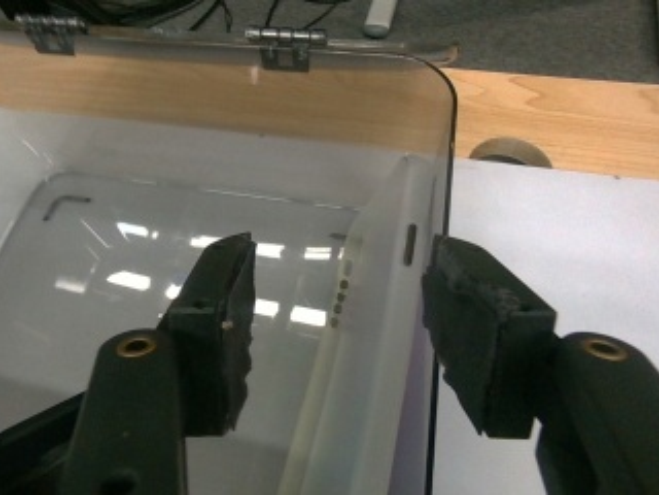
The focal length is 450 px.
The scene depth at the spot at (167,382) is 2.4 in.
In this image, the depth of the spot at (309,370) is roughly 8.1 in.
Relative to the camera, the spot at (202,172) sits at a depth of 10.3 in.
In camera coordinates, the spot at (462,440) has a depth of 7.6 in.
Between the spot at (297,40) and the spot at (517,91), the nearer to the camera turns out to be the spot at (297,40).
Along the camera's viewing axis, the spot at (44,100) is 11.2 in out.
